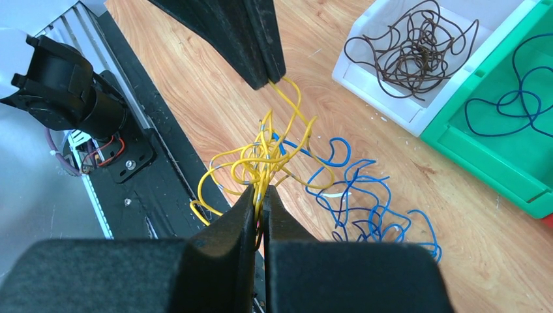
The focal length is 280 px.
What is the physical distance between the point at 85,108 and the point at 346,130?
1.082ft

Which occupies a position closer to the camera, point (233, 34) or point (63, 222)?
point (233, 34)

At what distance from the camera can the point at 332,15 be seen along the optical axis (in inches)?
15.50

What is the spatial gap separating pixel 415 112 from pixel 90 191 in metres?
0.439

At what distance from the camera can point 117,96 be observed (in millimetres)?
428

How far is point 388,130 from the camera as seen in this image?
327 millimetres

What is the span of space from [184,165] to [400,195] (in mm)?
278

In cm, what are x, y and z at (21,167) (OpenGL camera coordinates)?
(-41.0, -2.1, -45.1)

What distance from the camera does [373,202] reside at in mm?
308

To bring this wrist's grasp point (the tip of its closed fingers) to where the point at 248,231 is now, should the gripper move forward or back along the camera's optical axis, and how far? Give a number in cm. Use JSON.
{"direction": "back", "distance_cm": 6.3}

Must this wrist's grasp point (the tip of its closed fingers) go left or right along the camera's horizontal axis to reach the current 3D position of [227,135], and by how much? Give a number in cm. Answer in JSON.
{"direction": "left", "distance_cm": 5.6}

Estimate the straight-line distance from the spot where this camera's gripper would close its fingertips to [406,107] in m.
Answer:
0.210

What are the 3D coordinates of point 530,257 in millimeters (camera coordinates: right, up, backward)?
(240, -96, -260)

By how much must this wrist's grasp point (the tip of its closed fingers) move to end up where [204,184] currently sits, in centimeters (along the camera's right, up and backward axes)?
(-8.7, -2.0, -22.5)

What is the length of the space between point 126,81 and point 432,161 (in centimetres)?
46.5

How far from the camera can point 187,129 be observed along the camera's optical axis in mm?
399

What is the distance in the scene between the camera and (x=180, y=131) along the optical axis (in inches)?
16.02

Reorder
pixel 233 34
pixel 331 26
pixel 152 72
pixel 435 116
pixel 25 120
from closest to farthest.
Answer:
pixel 233 34 < pixel 435 116 < pixel 331 26 < pixel 152 72 < pixel 25 120

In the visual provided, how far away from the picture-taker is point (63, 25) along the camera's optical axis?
0.542 meters

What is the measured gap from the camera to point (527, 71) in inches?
12.01

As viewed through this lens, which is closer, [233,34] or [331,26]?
[233,34]

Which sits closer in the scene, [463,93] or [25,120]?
[463,93]

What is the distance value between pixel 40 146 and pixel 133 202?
0.224 meters

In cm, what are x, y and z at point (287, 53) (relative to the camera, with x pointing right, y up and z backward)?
(2.0, 14.2, -39.3)

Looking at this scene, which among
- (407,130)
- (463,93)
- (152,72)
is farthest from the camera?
(152,72)

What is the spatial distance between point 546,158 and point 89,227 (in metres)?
0.551

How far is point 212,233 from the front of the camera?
0.082m
